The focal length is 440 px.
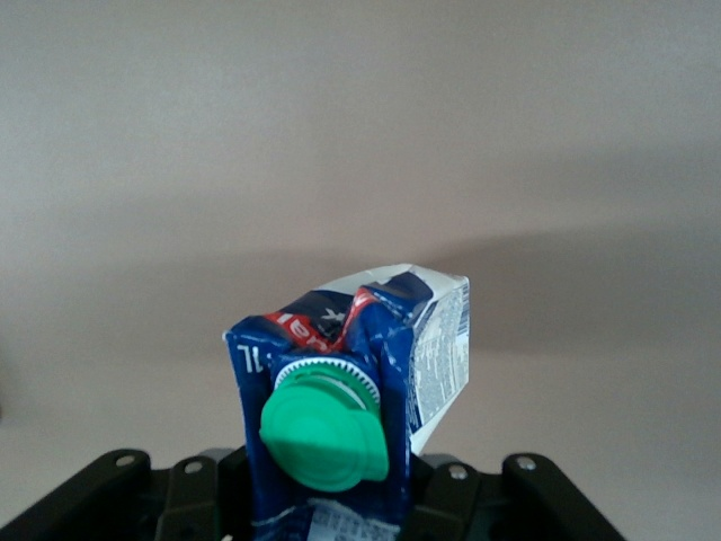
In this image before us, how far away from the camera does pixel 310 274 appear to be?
371mm

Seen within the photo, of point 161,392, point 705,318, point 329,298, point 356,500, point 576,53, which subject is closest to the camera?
point 356,500

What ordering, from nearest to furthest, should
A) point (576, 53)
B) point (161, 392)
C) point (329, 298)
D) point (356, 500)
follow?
point (356, 500)
point (329, 298)
point (576, 53)
point (161, 392)

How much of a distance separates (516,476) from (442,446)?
0.327 m

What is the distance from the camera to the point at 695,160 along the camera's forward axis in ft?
0.983

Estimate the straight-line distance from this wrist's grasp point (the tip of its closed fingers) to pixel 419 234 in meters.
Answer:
0.210

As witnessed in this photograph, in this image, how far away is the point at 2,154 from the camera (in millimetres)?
380

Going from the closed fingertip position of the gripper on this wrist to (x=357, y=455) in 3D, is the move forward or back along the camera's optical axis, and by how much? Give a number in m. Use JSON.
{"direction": "back", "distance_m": 0.053}

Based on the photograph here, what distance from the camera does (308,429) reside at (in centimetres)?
11.3

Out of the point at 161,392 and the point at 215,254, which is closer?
the point at 215,254

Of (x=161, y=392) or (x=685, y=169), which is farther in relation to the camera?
(x=161, y=392)

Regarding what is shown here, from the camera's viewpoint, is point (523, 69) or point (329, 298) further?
point (523, 69)

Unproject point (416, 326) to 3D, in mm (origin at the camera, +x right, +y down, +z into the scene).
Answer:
(18, 19, 152)

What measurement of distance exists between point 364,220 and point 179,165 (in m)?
0.160

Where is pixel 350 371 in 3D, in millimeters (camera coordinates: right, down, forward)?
(-3, 26, 115)

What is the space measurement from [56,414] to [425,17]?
529mm

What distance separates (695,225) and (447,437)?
0.865 feet

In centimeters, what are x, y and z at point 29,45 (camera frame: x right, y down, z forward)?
(-26.6, -18.1, 34.5)

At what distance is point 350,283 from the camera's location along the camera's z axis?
0.186 m

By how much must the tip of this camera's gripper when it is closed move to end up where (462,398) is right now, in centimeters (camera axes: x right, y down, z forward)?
(9.9, 5.3, 22.4)

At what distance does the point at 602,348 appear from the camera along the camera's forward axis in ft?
1.159

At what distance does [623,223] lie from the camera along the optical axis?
32.0 cm

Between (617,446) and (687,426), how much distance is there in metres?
0.057

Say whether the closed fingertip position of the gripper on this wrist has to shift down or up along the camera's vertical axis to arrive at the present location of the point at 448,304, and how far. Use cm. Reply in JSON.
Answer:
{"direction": "up", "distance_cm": 4.5}

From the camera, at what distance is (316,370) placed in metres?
0.115

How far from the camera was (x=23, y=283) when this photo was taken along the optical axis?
0.421 m

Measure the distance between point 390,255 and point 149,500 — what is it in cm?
27.1
